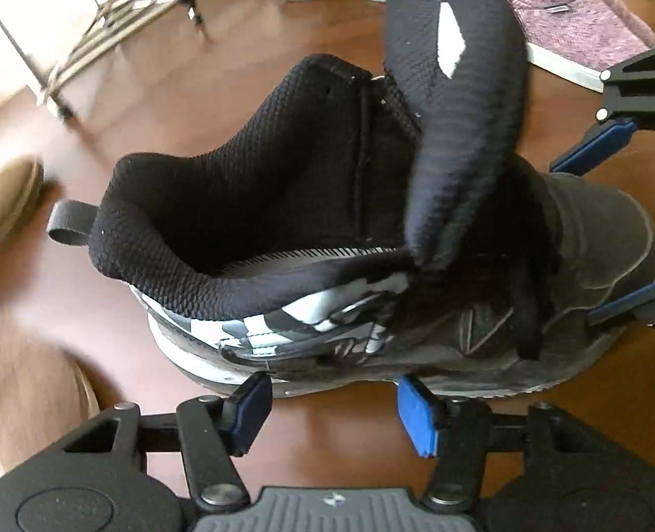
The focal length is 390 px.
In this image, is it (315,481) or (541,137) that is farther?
(541,137)

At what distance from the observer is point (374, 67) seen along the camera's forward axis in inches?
13.01

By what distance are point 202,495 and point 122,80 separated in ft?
1.830

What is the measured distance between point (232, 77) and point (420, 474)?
39.0 cm

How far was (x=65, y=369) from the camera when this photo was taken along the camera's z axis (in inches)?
7.92

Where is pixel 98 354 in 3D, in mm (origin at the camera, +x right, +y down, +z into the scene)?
(-160, 58, 233)

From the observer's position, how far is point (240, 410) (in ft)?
0.337

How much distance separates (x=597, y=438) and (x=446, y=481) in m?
0.045

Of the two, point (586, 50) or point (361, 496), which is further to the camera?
point (586, 50)

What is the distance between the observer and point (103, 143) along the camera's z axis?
0.368 meters

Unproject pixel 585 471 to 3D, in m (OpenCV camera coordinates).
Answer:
(0.051, 0.039, 0.056)

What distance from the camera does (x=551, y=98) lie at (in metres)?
0.277

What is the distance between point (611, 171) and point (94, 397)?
0.398 m

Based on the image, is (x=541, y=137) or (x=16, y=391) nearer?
(x=16, y=391)

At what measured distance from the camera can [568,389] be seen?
0.168 m

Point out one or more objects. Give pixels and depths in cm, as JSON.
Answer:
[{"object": "purple fleece boot", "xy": [579, 21], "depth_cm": 24.6}]

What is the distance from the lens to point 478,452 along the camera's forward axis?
7.0 cm

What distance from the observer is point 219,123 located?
327 millimetres
